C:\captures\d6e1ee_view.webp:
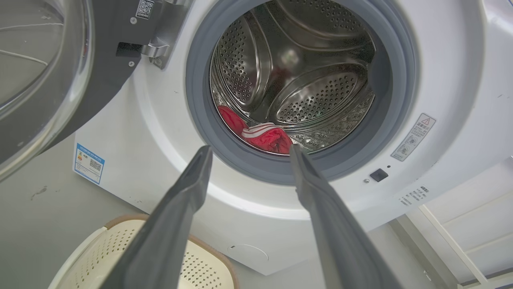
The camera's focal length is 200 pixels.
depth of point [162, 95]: 338 millimeters.
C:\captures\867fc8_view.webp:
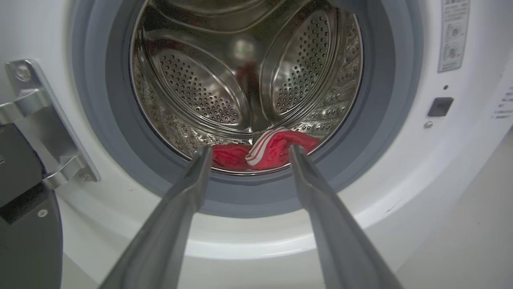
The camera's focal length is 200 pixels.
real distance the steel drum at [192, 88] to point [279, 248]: 475 millimeters.
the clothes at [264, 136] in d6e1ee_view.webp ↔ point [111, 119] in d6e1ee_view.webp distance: 299 millimeters.
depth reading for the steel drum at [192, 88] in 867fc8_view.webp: 586 millimeters.
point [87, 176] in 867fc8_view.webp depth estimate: 233 millimeters.
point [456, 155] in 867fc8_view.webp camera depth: 228 millimeters.
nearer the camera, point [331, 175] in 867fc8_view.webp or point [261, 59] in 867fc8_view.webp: Point [331, 175] in 867fc8_view.webp.
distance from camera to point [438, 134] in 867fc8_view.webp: 232 millimeters.
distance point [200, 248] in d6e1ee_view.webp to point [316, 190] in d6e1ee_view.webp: 431 millimeters.
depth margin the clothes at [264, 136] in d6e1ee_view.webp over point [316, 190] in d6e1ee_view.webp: 374 millimeters.
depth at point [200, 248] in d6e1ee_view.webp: 423 millimeters.
